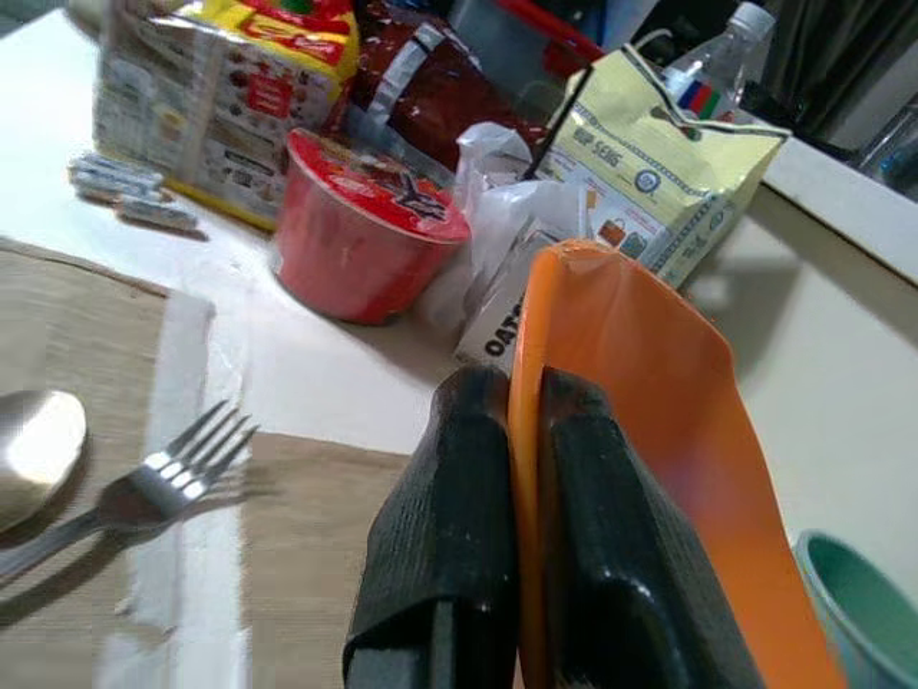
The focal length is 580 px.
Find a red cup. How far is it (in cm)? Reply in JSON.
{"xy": [366, 231], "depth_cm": 31.7}
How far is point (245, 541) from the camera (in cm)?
22.3
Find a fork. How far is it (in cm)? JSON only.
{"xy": [145, 490], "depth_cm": 21.5}
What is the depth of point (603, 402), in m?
0.08
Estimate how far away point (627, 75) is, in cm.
40.9
